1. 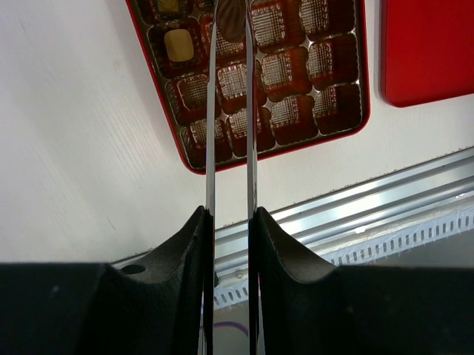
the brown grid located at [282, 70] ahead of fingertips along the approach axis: 187 mm
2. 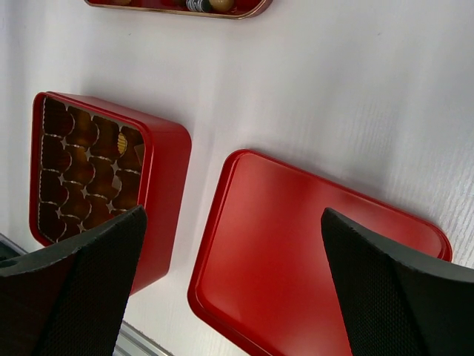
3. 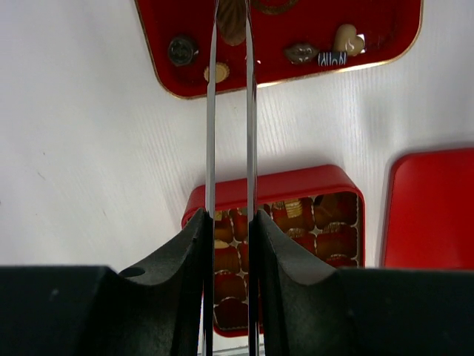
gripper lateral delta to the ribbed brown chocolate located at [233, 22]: right by 2 mm
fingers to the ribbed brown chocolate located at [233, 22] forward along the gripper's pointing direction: 77 mm
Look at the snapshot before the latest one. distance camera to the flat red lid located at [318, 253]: 242 mm
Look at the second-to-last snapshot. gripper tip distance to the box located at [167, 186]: 146 mm
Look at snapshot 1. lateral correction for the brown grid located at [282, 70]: right
